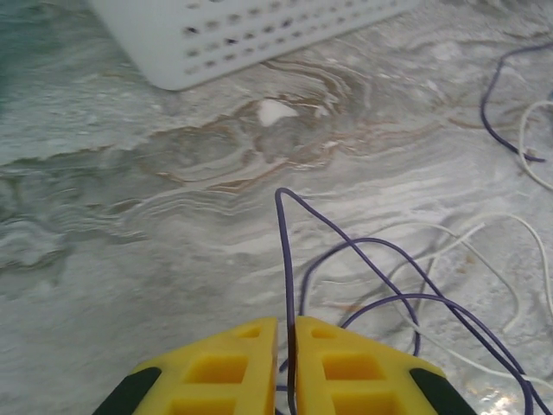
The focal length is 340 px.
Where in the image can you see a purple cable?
(287, 251)

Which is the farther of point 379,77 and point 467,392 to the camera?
point 379,77

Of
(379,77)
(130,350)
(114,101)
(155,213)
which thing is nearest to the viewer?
(130,350)

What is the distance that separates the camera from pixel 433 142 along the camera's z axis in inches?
7.62

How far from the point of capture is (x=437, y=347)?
14.6 cm

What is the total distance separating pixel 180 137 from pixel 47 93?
77mm

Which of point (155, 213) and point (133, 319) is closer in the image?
point (133, 319)

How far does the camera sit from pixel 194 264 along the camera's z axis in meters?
0.15

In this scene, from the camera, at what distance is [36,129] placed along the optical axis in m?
0.17

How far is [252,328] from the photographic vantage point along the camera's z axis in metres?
0.08

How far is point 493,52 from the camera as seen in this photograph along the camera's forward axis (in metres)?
0.23

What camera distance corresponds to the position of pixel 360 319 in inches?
5.81

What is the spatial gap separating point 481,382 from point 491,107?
0.524 ft

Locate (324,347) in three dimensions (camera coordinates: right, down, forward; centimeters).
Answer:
(0.9, 3.0, 7.2)

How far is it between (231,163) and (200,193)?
0.02 m

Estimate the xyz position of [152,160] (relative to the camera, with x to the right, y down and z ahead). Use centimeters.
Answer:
(-6.5, -2.4, 17.1)

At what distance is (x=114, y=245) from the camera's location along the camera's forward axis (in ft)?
0.49

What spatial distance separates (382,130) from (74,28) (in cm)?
19.4
